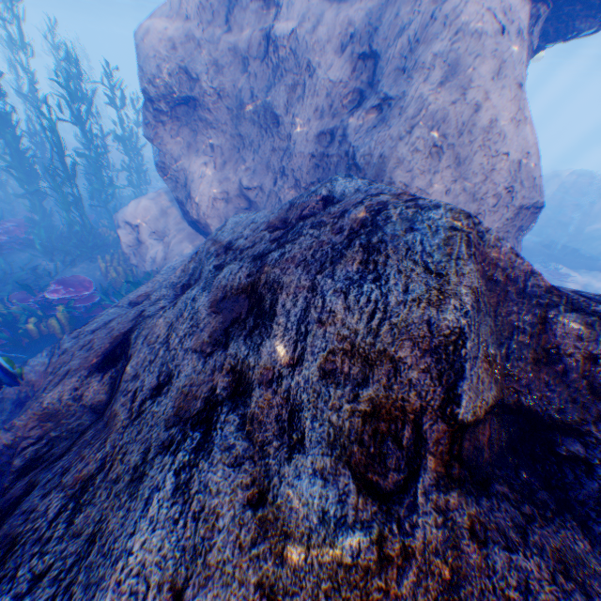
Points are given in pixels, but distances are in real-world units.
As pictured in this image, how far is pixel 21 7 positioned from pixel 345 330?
8059 centimetres

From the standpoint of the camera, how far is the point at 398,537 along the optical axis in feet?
5.24

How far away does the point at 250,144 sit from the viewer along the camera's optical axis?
25.6ft

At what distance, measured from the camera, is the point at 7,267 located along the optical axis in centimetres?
933

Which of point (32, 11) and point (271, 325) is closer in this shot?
point (271, 325)

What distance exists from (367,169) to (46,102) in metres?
9.36

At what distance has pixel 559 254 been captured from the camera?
15844 millimetres

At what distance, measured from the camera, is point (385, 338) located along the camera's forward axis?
2.07m

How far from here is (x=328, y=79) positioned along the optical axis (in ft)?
21.5

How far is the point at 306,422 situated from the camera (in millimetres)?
1871

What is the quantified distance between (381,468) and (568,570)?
3.34ft

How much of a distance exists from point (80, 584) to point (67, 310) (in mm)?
7386

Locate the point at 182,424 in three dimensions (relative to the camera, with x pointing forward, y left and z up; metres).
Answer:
(2.02, 0.79, -0.84)

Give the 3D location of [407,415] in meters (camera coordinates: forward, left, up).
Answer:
(1.91, -0.68, -0.73)

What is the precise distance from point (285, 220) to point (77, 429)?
10.7 ft

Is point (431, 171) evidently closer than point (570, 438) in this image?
No

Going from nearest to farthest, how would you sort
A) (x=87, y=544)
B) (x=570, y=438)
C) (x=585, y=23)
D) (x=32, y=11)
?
(x=87, y=544)
(x=570, y=438)
(x=585, y=23)
(x=32, y=11)

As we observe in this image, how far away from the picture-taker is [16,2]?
10.4m

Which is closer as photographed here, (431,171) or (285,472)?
(285,472)

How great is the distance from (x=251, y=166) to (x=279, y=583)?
321 inches

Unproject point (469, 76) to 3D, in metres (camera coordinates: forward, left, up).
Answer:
(5.20, -2.92, 3.88)

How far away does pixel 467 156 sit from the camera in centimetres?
535

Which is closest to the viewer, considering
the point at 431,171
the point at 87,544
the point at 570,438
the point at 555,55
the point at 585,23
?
the point at 87,544
